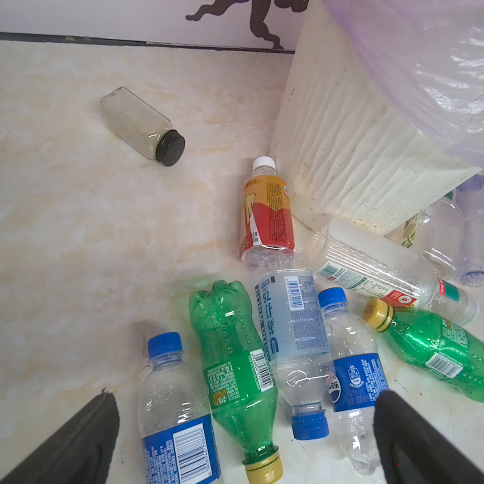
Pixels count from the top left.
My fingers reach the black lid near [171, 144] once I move 9 cm left, 3 cm up and 31 cm forward.
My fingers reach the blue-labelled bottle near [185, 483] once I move 4 cm left, 14 cm down and 5 cm forward.
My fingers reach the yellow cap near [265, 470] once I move 2 cm right, 16 cm down and 7 cm forward.
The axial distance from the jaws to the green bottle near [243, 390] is 10 cm.
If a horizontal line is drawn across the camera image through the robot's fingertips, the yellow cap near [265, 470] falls below it.
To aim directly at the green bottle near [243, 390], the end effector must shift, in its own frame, down.
